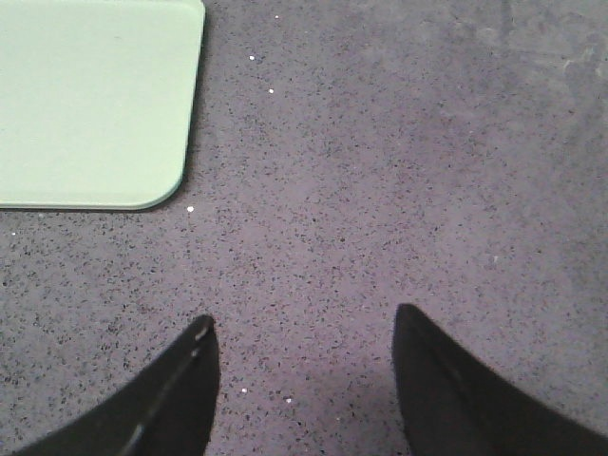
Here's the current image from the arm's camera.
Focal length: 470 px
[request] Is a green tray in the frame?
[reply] yes
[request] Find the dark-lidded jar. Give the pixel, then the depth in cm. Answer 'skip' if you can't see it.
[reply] skip
